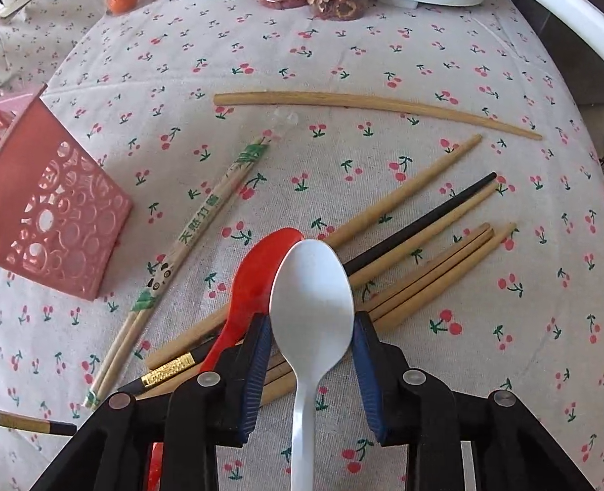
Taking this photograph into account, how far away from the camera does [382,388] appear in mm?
75

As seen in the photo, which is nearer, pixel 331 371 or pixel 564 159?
pixel 331 371

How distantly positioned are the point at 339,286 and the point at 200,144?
0.127m

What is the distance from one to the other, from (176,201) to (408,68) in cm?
18.7

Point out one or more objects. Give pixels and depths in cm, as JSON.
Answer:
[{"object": "white spoon", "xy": [312, 291], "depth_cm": 12.1}]

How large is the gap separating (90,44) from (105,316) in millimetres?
340

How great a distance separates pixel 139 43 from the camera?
226mm

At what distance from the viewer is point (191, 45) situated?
21.7 cm

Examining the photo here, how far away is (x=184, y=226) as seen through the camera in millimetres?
159

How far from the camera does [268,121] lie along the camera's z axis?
0.179 m

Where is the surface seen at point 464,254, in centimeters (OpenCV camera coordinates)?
(8.4, 0.5, 14.1)

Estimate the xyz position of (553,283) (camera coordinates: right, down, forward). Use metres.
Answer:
(0.146, 0.022, 0.132)

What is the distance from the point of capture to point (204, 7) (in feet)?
0.792

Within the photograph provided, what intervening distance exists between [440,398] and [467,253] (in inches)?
3.78

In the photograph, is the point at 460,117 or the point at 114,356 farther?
the point at 460,117

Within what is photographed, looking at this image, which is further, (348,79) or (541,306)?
(348,79)

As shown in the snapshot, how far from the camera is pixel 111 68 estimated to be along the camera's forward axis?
0.217m

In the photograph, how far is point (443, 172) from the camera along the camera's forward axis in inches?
6.34
